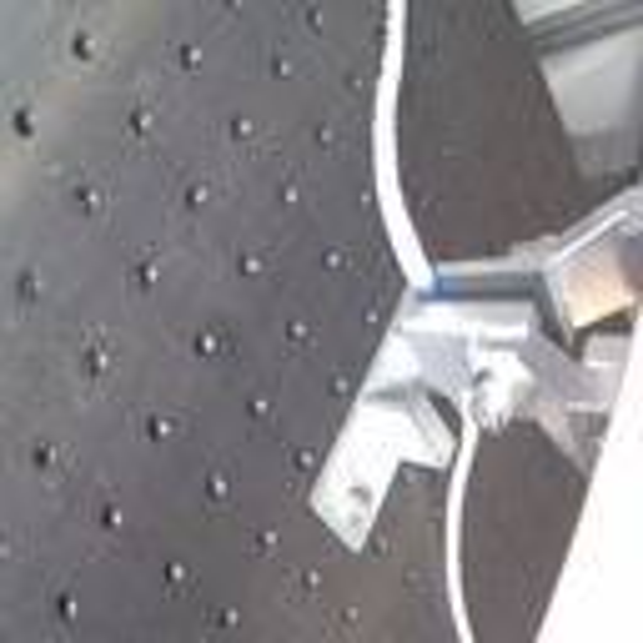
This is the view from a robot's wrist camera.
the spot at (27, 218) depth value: 13.0 centimeters
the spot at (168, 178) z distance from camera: 15.5 centimeters
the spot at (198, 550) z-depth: 16.0 centimeters
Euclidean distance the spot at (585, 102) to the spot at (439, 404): 107.1 centimeters
